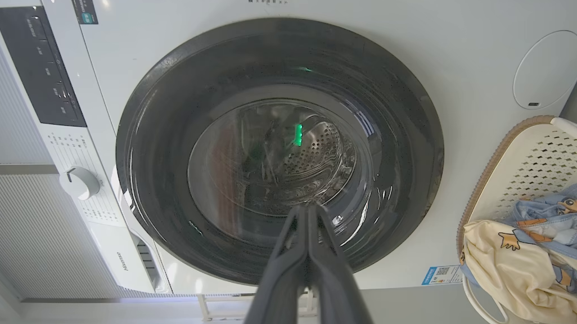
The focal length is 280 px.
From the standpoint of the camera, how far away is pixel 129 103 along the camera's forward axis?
0.325 metres

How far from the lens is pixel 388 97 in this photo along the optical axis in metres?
0.320

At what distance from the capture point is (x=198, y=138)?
38.0cm

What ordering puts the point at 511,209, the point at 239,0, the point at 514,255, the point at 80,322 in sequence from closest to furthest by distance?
1. the point at 239,0
2. the point at 514,255
3. the point at 511,209
4. the point at 80,322

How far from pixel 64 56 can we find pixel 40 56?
3.1 cm

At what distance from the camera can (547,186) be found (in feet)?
1.281

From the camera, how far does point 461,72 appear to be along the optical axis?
34.0cm

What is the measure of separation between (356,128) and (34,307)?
99.6 centimetres

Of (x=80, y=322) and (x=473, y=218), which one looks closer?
(x=473, y=218)

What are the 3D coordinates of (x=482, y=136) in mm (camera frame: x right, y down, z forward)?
(285, -37, 394)

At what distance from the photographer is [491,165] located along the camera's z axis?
0.392 m

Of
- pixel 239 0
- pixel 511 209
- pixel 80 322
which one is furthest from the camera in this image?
pixel 80 322

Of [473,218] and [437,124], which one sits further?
[473,218]

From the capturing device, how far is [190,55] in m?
0.293

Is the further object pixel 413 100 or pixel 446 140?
pixel 446 140

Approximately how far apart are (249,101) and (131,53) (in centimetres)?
14.2

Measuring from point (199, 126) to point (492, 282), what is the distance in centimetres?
45.1

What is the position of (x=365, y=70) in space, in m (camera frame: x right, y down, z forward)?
(0.085, -0.100, 0.301)

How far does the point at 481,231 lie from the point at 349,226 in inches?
7.70

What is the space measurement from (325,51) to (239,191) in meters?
0.269

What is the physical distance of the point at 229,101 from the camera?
0.347 metres

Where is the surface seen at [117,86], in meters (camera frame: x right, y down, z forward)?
(-0.206, -0.091, 0.340)

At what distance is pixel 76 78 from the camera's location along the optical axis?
33.6 centimetres
